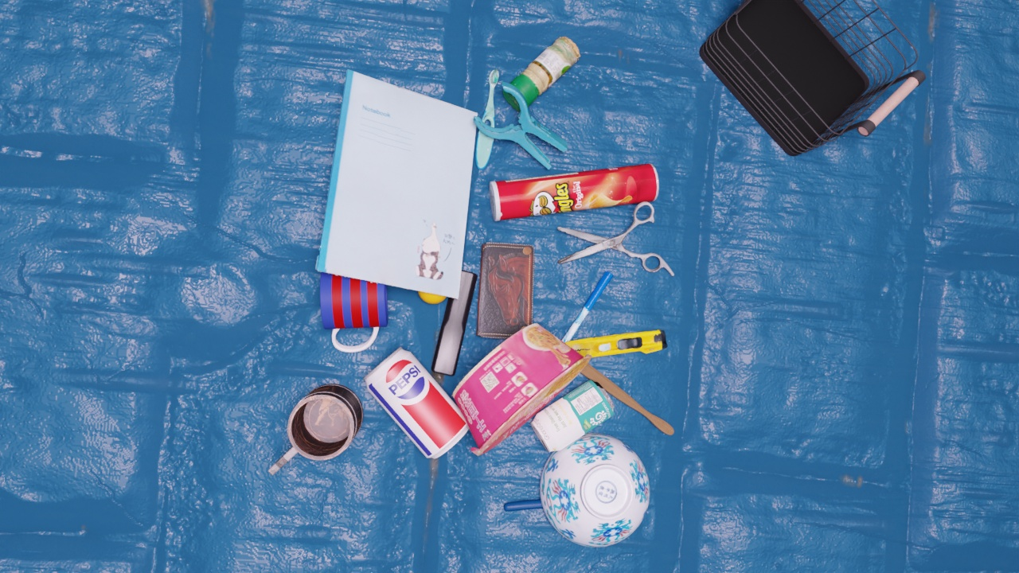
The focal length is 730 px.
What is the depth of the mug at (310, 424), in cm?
87.2
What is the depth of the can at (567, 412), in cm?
93.8
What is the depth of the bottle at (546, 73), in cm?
95.8
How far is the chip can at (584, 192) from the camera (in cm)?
95.1
